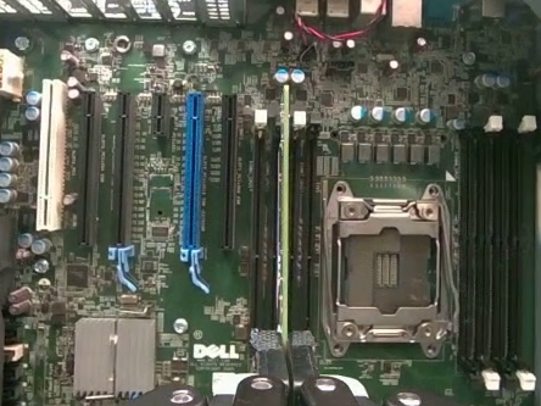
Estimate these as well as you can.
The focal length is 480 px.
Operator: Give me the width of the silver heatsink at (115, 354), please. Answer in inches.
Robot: 1.8 inches
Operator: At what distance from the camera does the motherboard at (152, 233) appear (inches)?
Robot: 11.1 inches
